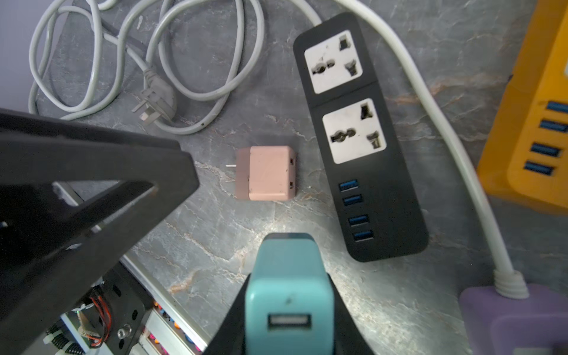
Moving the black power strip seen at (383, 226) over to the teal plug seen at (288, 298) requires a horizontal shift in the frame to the left.
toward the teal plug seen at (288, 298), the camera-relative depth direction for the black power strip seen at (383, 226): closer
